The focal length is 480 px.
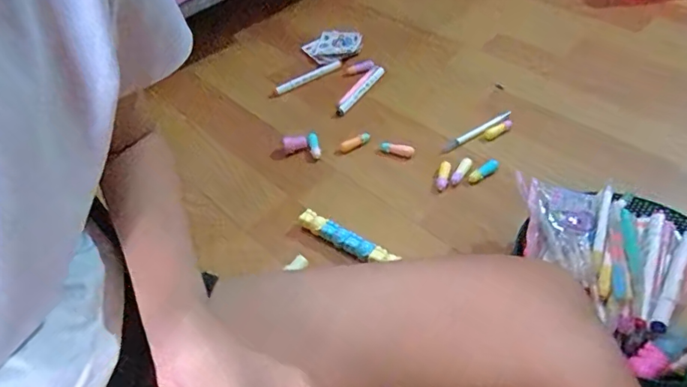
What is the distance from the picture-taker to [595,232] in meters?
0.52

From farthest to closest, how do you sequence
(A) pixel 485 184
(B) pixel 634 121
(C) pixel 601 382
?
(B) pixel 634 121 > (A) pixel 485 184 > (C) pixel 601 382

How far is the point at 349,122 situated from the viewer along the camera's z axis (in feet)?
2.57

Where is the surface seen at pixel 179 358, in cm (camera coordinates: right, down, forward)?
(-10.0, 10.1, 29.1)

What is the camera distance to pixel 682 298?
1.589 ft

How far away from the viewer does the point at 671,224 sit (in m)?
0.54

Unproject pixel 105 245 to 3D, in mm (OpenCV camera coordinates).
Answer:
(-201, 44, 401)

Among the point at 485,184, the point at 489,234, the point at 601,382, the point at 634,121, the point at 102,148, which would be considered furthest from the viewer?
the point at 634,121

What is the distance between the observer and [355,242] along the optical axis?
600 millimetres

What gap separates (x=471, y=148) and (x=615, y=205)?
23.0 centimetres

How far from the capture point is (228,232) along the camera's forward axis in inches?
25.18

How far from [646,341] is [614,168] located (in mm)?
350

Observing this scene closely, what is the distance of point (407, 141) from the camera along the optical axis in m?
0.74

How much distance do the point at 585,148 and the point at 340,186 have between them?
0.40 m

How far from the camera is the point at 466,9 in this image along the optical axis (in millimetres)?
1355

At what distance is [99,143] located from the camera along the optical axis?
0.28 metres

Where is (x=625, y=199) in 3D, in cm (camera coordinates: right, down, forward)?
(34.0, 0.8, 57.4)

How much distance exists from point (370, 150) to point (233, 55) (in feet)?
1.19

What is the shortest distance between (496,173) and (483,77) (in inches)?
9.66

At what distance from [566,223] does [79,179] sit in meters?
0.49

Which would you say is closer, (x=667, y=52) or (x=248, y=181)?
(x=248, y=181)

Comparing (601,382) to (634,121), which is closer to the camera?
(601,382)

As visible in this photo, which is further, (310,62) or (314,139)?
(310,62)
